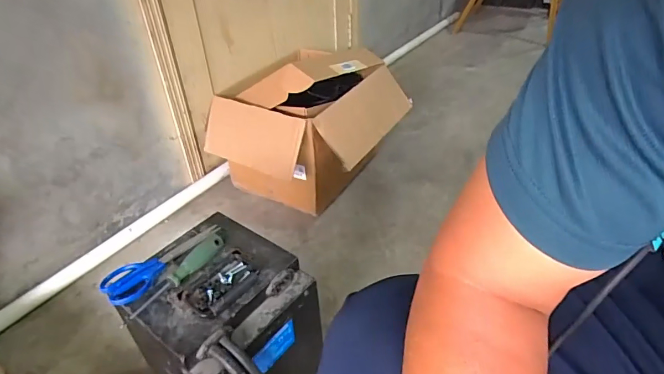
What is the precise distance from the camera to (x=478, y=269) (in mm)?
251

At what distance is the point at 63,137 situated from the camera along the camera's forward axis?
914 millimetres

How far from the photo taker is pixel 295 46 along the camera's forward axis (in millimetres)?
1510

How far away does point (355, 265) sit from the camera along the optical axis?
3.188ft

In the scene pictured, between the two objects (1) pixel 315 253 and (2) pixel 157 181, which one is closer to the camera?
(1) pixel 315 253

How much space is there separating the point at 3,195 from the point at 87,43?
0.351 m

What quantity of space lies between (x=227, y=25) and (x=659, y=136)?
129.8 centimetres

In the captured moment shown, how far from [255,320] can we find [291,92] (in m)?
0.592

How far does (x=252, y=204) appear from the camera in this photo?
1138 millimetres

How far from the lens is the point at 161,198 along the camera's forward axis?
3.813 feet

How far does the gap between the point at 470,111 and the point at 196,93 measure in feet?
3.126

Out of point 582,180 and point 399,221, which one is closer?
point 582,180

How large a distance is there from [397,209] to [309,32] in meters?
0.762

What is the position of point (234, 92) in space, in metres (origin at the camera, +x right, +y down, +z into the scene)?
(-0.253, -0.246, 1.107)

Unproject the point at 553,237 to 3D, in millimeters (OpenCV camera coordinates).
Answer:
(113, 26, 218)

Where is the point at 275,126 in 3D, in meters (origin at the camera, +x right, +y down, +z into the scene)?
(-0.133, -0.141, 0.998)

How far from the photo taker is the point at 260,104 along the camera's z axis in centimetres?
103.5

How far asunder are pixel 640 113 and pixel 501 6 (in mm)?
2546

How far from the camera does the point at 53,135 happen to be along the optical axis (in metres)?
0.896

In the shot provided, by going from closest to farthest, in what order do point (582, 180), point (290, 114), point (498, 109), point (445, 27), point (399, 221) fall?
point (582, 180), point (290, 114), point (399, 221), point (498, 109), point (445, 27)

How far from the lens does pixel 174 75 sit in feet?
3.558

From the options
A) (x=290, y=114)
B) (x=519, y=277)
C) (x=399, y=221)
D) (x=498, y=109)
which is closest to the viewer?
(x=519, y=277)

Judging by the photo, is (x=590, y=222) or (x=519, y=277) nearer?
(x=590, y=222)
